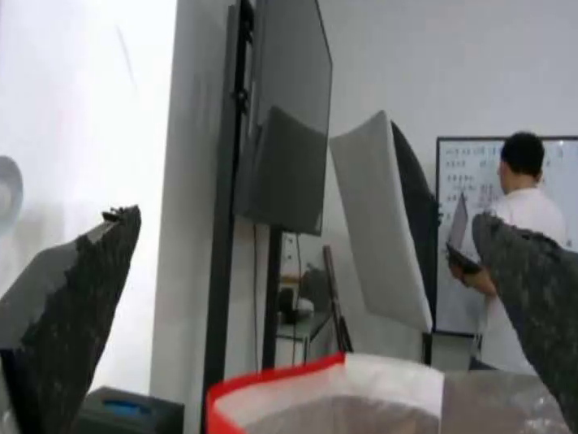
[request] Let me know how far beyond the spot at pixel [182, 36] the spot at pixel [512, 31] sits along the viewing direction. Give it in centimetres.
[reply] 180.9cm
[request] Does the spot at pixel [358, 45] lie beyond 700cm of the camera?
[reply] no
[request] Find the distance between the spot at pixel [446, 53] and the camera. Give it in centimetres.
[reply] 278.5cm
[request] Find the depth of the spot at pixel [207, 95]. Give it in centimetres.
[reply] 100.5cm
[request] Checking: how far is the spot at pixel [15, 47] from my camera right now? Give it in centimetres.
[reply] 96.7cm
